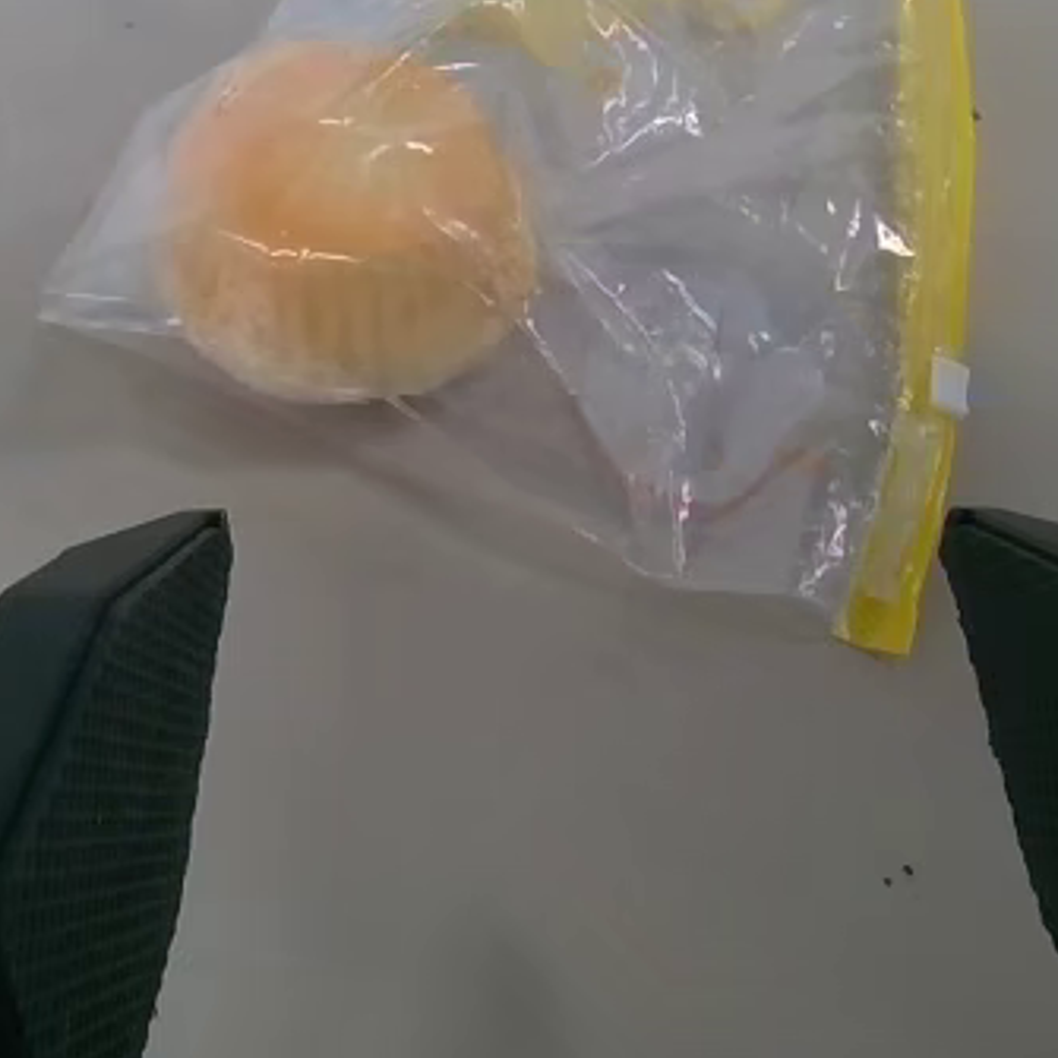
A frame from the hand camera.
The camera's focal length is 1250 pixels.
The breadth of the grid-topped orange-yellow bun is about 0.052m.
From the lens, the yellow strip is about 0.216m away.
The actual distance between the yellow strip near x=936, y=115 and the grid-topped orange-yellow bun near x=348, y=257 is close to 0.109m.
